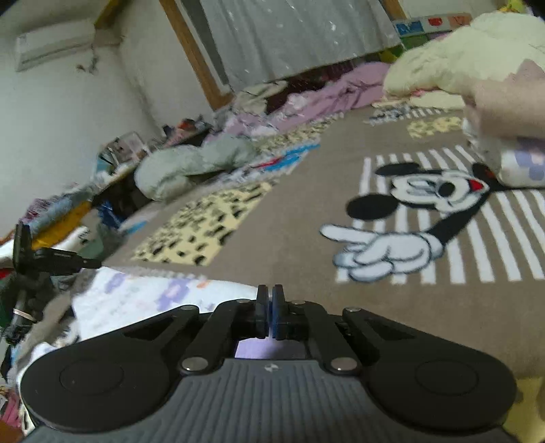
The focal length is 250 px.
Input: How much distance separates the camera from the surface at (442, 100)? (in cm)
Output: ~51.8 cm
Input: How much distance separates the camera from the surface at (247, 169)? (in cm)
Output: ~74.1 cm
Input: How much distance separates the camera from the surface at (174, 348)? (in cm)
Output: ~6.6 cm
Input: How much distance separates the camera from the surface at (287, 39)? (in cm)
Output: ~123.5 cm
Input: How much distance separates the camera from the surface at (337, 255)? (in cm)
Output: ~23.2 cm
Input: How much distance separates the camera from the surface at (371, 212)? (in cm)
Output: ~26.8 cm
